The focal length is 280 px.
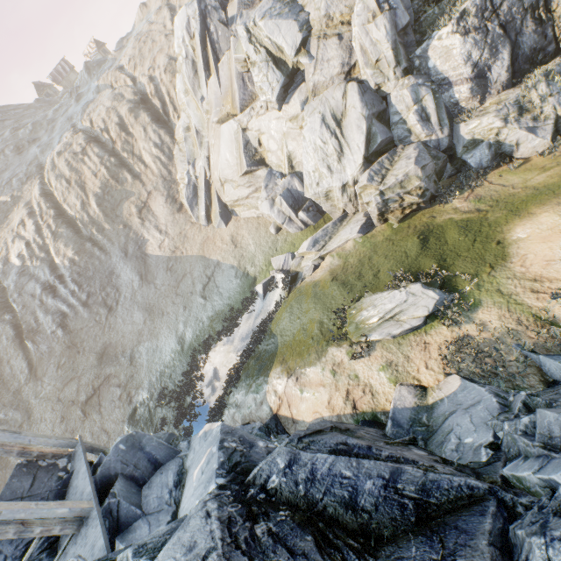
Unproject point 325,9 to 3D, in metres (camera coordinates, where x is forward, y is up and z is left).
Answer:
(14.84, 14.35, -2.39)

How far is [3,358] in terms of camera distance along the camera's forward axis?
27.0m

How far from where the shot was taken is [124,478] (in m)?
9.98

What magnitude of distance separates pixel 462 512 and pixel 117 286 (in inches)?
1182

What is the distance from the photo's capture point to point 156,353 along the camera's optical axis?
22.3m

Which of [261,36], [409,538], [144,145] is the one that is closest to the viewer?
[409,538]

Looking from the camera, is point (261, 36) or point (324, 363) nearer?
point (324, 363)

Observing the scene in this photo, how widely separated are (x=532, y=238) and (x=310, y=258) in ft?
33.3

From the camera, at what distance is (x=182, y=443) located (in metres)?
12.0

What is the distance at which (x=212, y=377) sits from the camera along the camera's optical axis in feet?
59.6

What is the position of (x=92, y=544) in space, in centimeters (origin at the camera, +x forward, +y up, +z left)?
(760, -716, 509)

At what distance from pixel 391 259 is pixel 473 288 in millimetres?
3704

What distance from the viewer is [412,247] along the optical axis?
12.3 metres

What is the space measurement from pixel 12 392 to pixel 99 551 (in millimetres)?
26483

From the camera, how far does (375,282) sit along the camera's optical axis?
1241cm

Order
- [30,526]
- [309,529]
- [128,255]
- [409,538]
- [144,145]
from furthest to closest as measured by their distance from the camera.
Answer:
[144,145], [128,255], [30,526], [309,529], [409,538]

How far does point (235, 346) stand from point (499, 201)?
15473 millimetres

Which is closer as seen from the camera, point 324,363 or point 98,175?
point 324,363

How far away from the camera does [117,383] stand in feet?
72.8

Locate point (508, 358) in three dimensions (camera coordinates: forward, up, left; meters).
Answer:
(7.68, -2.12, -6.25)

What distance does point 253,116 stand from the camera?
1991cm

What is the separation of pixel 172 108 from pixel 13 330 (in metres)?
28.0

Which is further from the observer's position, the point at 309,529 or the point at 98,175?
the point at 98,175
